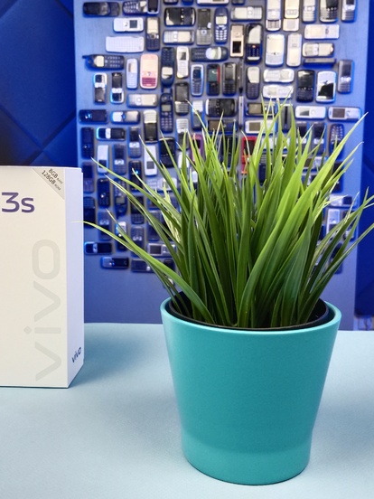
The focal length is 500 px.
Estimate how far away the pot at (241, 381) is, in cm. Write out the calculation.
Edges: (166, 300), (298, 474)
Actual size ≈ 13.5 cm
Size in pixels = √((298 − 166)² + (474 − 300)²) = 218 px
Distance = focal length × actual size / size in pixels = 500 × 13.5 / 218 = 31.0 cm
